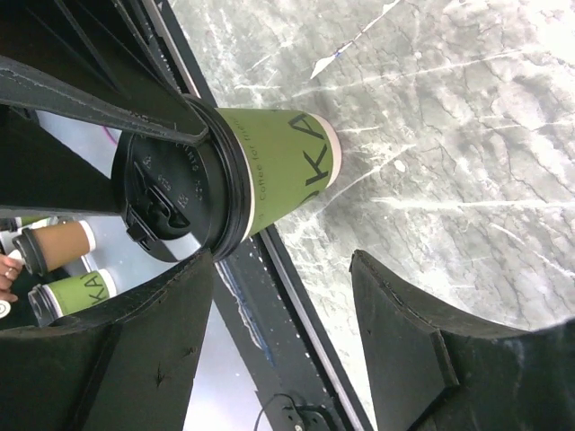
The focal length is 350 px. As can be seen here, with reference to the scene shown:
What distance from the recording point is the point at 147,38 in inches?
14.22

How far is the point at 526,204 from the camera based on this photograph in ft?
0.612

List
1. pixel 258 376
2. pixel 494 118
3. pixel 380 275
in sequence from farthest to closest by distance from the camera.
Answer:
1. pixel 258 376
2. pixel 494 118
3. pixel 380 275

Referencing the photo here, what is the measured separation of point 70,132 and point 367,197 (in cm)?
54.9

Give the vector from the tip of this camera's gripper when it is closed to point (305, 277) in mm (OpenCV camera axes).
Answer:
(15, 38, 165)

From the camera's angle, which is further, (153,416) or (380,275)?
(380,275)

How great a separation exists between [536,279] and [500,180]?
2.32 inches

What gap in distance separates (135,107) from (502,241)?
0.199 meters

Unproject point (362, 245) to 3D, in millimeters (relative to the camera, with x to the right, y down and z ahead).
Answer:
(51, 24, 264)

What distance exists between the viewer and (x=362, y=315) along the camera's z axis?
0.405 feet

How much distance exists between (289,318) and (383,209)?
0.160 metres

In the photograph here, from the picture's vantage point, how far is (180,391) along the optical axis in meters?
0.107

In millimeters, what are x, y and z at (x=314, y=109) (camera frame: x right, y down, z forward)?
(14, -76, 257)

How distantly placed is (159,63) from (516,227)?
1.146 ft

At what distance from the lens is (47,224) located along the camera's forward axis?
2.270ft

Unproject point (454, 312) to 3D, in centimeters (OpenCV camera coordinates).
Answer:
(3.8, 2.4, 8.3)

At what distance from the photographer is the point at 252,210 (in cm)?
17.5

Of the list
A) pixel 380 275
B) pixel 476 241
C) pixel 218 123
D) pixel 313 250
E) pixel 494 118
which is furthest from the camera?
pixel 313 250

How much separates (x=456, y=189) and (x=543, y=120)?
55 millimetres

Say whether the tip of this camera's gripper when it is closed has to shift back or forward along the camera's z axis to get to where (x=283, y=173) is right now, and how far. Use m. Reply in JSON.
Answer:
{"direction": "forward", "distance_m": 0.042}

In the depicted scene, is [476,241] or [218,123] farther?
[476,241]

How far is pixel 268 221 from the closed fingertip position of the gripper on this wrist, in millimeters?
49

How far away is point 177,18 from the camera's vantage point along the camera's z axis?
327 millimetres

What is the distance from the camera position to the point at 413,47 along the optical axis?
0.657ft

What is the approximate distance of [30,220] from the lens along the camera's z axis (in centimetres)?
59.6

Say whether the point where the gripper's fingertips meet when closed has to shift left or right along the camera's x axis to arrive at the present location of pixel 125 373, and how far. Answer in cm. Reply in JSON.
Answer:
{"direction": "left", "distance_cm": 3.0}

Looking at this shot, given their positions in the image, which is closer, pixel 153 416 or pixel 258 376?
pixel 153 416
